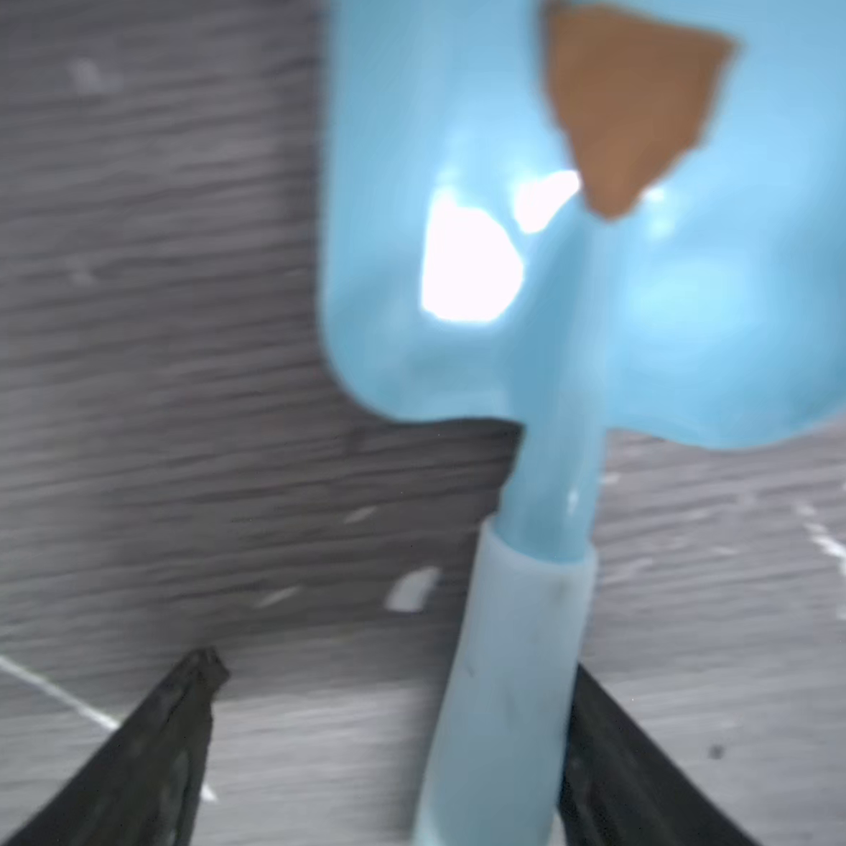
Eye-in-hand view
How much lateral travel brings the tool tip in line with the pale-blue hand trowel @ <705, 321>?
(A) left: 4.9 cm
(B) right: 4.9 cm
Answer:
B
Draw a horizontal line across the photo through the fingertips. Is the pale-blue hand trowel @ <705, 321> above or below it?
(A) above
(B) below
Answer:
A
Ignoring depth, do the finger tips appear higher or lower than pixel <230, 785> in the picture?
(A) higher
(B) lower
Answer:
A
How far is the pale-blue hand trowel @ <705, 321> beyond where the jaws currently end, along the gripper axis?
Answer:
0.6 cm.
